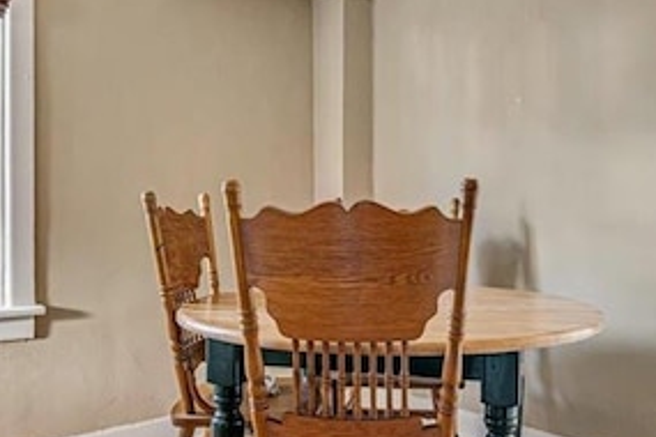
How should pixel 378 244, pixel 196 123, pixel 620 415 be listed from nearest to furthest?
pixel 378 244 < pixel 620 415 < pixel 196 123

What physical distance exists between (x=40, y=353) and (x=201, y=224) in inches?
35.2

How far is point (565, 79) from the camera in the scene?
279 centimetres

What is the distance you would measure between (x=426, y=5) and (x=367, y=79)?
19.1 inches

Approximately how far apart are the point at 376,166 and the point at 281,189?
522 mm

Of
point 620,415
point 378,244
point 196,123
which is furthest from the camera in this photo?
point 196,123

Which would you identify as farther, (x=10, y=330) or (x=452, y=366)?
(x=10, y=330)

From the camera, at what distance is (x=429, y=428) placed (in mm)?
1439

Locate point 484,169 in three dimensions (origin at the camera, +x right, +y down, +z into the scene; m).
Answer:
(0.71, -0.22, 3.10)

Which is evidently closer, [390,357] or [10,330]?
[390,357]

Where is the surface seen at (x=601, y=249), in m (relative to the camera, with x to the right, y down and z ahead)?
(1.08, 0.12, 2.67)

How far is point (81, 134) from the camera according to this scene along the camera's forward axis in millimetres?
2791

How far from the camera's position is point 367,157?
360cm

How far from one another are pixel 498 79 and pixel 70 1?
5.98 feet

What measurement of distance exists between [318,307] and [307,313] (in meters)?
0.03

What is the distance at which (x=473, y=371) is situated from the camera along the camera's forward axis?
1.60m

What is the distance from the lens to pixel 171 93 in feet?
10.0

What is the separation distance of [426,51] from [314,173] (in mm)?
848

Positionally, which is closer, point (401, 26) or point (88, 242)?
point (88, 242)

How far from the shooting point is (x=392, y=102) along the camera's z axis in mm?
3515

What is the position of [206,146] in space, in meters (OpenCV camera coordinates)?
(-0.56, -0.33, 3.17)

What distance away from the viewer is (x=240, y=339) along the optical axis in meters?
1.50

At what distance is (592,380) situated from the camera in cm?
267
